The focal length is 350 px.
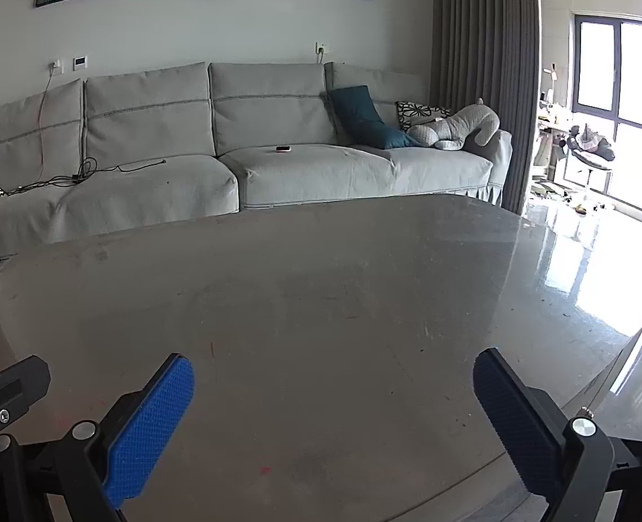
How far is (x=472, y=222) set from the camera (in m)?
0.741

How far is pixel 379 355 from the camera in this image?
1.164 ft

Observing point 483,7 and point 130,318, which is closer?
point 130,318

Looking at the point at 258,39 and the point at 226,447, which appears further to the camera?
the point at 258,39

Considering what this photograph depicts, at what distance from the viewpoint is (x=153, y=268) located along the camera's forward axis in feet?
1.711

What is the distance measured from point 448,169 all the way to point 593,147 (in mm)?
2183

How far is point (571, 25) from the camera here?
2.499 meters

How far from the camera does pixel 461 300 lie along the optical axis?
449 mm

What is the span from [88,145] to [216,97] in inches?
29.89

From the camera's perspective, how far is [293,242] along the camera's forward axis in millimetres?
621

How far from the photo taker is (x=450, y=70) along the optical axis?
7.612ft

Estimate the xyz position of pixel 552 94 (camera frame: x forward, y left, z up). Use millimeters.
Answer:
(2949, -2598, 1892)

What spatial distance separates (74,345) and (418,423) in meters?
0.392

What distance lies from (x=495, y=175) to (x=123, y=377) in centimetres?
216.8

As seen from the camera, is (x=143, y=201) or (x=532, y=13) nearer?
(x=143, y=201)

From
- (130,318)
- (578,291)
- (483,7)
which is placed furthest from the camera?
(483,7)

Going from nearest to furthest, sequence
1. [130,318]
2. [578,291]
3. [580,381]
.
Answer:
[580,381] < [130,318] < [578,291]

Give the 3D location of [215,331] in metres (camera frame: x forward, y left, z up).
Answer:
(0.385, 0.122, -0.081)

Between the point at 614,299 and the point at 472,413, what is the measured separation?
40.4 centimetres

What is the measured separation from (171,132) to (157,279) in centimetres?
144.2

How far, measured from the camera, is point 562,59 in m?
2.765

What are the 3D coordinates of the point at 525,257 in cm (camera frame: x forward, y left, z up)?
(58.2, -39.1, 0.7)

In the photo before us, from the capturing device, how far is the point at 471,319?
409 millimetres
